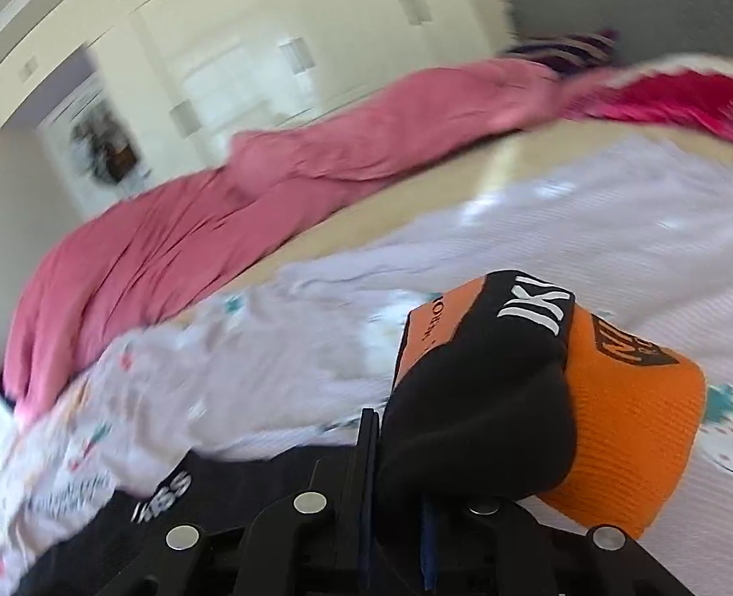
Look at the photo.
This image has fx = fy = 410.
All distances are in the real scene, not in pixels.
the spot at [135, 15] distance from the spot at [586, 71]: 102.6 inches
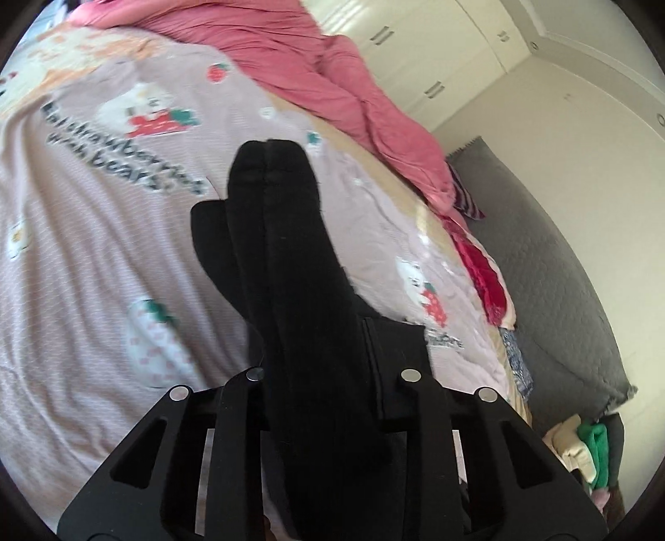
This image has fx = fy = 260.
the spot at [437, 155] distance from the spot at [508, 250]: 29.0 inches
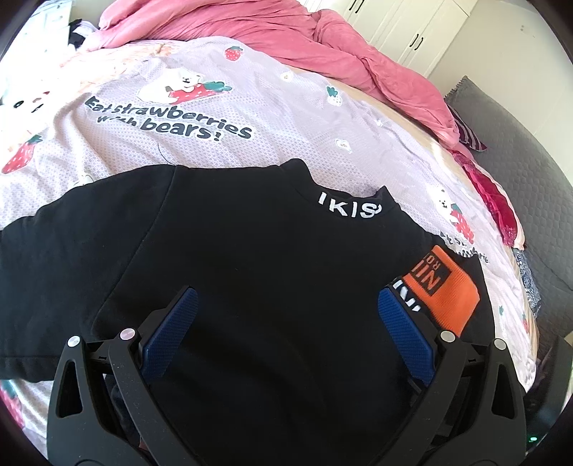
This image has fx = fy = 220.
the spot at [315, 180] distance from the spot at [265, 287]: 5.7 inches
